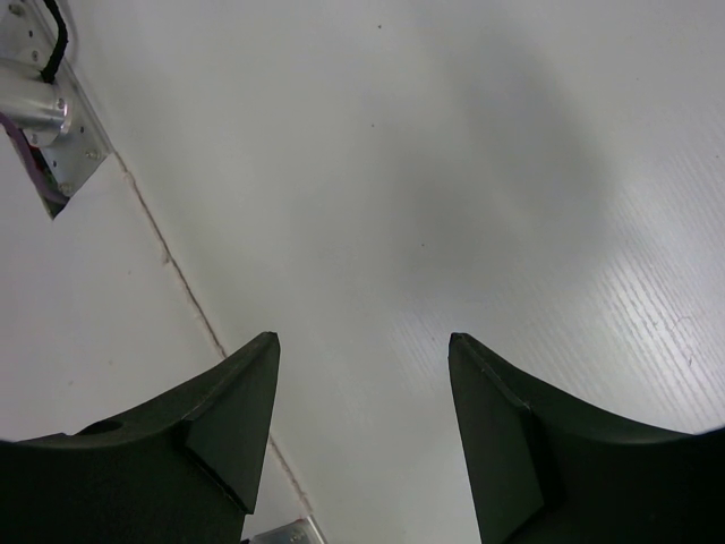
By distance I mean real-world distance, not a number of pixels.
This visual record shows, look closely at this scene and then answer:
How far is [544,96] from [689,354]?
0.188 meters

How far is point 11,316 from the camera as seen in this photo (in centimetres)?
56.2

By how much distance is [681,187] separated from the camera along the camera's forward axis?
0.873 feet

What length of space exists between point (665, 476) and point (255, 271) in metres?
0.381

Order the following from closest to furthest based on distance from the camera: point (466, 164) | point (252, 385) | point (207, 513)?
point (207, 513), point (252, 385), point (466, 164)

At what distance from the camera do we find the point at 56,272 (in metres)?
0.510

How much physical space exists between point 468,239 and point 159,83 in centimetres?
32.3

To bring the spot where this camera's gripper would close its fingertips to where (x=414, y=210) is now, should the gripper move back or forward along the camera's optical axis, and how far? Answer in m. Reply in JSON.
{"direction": "forward", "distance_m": 0.185}

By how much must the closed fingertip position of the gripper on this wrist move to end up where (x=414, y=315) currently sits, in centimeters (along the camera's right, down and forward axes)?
(3.6, 0.8, 19.8)

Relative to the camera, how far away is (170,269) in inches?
17.29

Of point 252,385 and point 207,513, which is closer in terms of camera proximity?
point 207,513

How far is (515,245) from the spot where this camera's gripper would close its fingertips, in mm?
196

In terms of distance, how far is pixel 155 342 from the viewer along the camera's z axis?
0.462 metres

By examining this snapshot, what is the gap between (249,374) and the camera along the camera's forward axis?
11.3 centimetres

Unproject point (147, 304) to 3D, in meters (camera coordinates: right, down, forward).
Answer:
(-0.230, 0.028, 0.458)

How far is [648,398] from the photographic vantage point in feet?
0.952

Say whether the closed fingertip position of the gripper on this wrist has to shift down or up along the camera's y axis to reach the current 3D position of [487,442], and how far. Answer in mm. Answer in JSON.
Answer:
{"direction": "down", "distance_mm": 17}

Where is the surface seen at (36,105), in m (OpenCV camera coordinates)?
(-0.329, -0.169, 0.434)

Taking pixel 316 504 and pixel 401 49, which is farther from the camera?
pixel 316 504

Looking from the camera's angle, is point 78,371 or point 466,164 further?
point 78,371

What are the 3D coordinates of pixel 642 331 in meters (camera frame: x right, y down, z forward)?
(0.176, 0.035, 0.286)

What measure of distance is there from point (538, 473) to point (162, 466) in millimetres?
60

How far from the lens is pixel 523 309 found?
31.4cm

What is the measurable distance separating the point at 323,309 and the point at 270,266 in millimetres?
63

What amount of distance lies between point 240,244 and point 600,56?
12.21 inches

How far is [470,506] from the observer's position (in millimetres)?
353

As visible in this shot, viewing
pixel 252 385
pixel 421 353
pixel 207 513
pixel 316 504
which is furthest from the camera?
pixel 316 504
